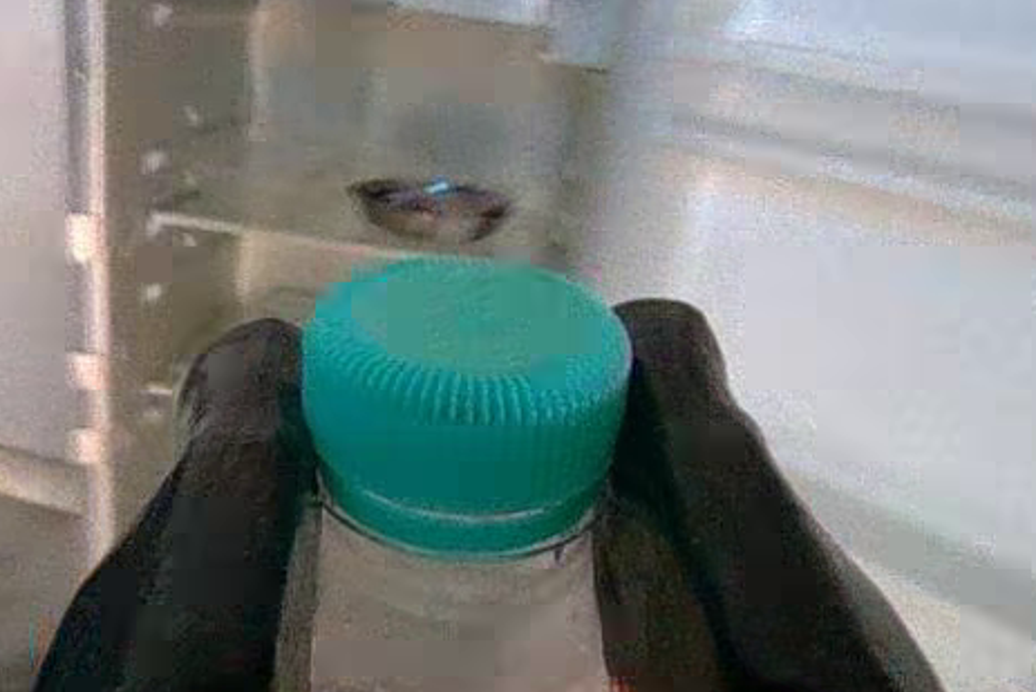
A gripper closing on the ribbed teal cap needs an opening of about 2.7 cm.
The distance between the lens and the ribbed teal cap is 7.2 cm.
